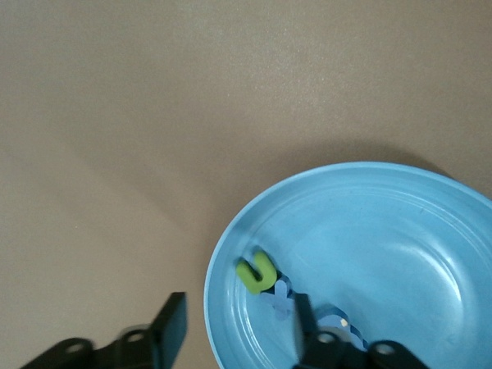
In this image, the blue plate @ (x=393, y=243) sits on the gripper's right.
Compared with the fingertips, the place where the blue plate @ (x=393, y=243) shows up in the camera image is higher.
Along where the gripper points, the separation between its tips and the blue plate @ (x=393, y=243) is 3 centimetres.
